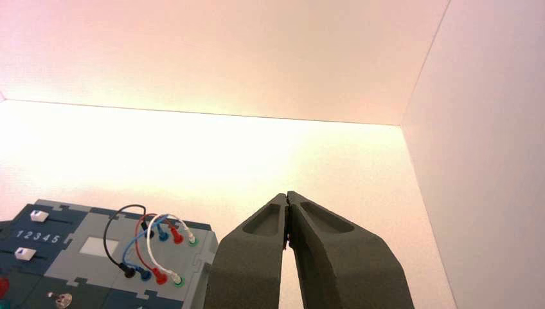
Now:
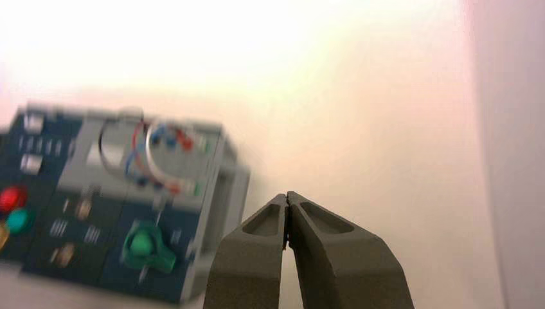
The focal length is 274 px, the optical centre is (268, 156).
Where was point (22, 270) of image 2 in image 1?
out of view
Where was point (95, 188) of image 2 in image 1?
[81, 279]
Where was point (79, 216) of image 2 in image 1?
[57, 308]
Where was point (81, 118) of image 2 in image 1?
[84, 213]
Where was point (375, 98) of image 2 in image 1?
[343, 205]
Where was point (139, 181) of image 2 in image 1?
[129, 271]
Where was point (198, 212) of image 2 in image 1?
[180, 303]
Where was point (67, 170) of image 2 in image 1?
[58, 261]
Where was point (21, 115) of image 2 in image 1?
[28, 209]
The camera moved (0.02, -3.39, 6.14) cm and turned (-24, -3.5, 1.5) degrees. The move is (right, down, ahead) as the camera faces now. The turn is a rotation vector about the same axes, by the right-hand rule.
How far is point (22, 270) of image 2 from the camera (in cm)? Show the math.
Match in image 1: out of view, so can't triangulate
Estimated depth: about 31.4 cm
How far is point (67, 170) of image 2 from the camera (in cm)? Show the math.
Match in image 1: (58, 261)
Lens distortion: small
With the camera's turn undone = (58, 261) rotated by (24, 3.5, -1.5) degrees = (97, 144)
Parallax in x = 97 - 67 = 30 px
Pixels from centre = 97 - 268 = -171 px
Depth = (focal length * move right - pixels from centre * move ahead) / parallax = (274 * 0.02 - (-171) * 6.14) / 30 = (5.48 - (-1049.94)) / 30 = 1055.42 / 30 = 35.2 cm
